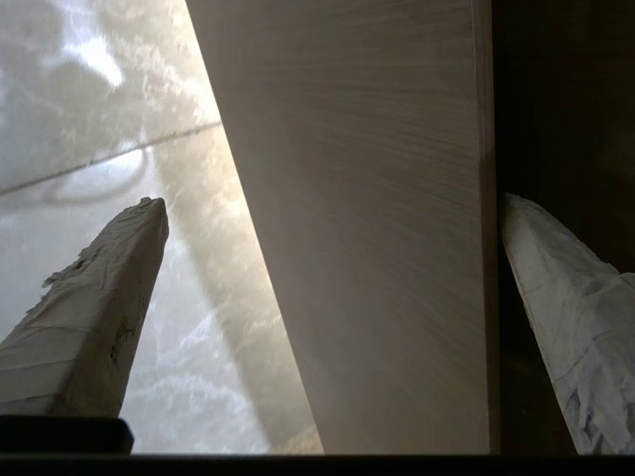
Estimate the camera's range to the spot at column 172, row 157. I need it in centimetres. Approximately 50.0 centimetres.
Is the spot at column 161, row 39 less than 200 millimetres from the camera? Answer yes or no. No.
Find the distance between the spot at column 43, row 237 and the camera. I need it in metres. Approximately 0.479 metres.
